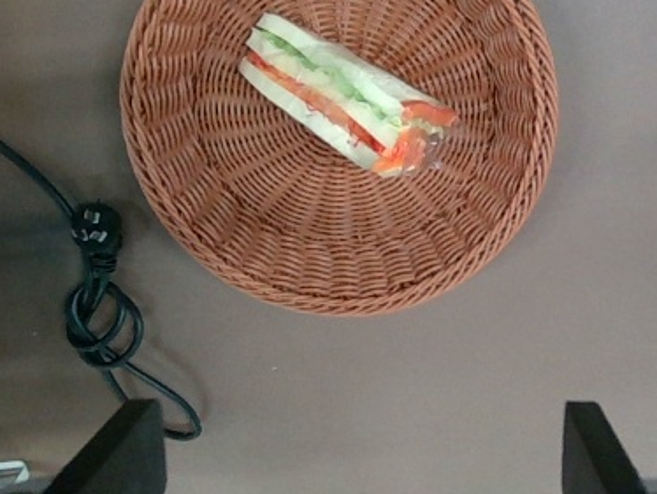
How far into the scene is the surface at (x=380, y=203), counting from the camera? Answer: 521 mm
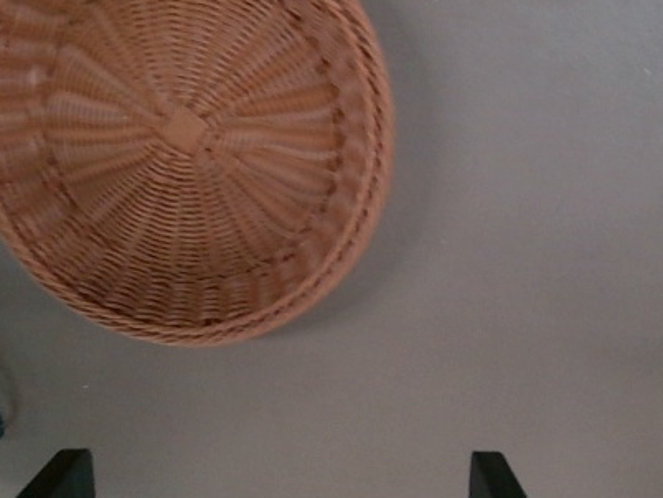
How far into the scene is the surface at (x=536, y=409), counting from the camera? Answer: 497 mm
